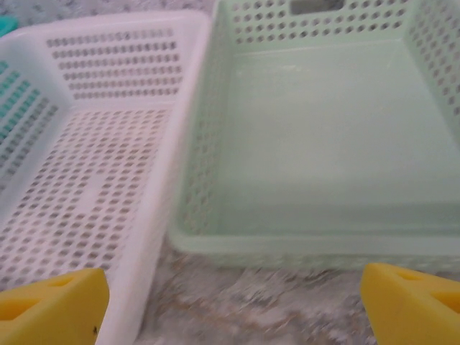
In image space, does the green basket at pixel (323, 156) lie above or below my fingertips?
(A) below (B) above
(B) above
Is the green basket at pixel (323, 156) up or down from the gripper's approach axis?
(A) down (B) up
(A) down
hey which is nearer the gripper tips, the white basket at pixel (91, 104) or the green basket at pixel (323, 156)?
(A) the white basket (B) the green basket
(B) the green basket
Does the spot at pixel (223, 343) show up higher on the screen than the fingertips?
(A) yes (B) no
(B) no
